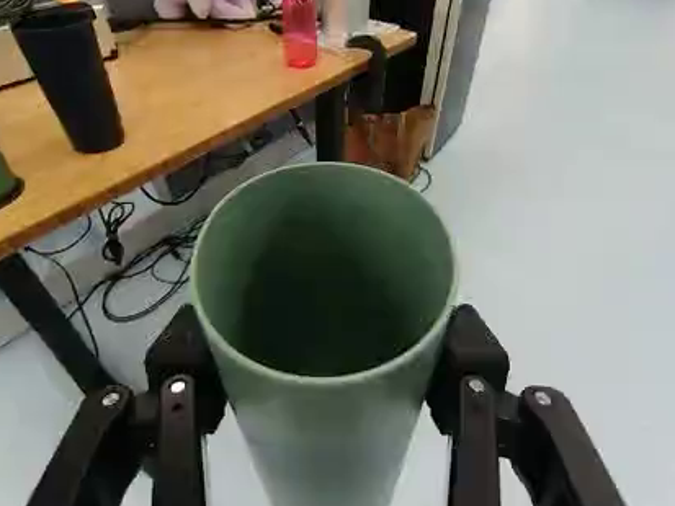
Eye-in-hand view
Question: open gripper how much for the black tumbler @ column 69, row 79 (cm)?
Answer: 8.2 centimetres

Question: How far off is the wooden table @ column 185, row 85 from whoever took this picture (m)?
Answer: 0.726 metres

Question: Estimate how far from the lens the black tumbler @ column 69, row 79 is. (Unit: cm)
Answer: 48.1 centimetres

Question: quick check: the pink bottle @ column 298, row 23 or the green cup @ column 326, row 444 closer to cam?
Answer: the green cup

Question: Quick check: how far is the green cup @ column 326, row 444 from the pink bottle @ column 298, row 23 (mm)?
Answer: 776 millimetres

